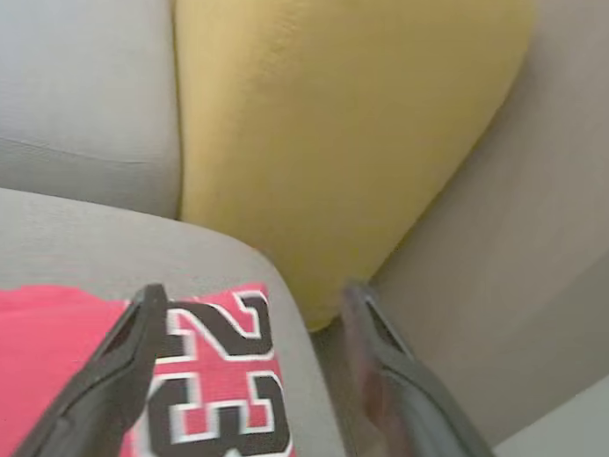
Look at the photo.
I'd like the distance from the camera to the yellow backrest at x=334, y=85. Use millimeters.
449 mm

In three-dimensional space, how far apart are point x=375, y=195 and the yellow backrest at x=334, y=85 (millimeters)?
154 mm

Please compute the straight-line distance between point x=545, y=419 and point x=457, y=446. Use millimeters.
763 mm

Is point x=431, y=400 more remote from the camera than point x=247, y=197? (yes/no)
no

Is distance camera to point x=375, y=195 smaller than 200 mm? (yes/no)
no

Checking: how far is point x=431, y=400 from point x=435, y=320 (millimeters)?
525 mm

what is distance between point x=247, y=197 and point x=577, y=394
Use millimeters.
561 mm

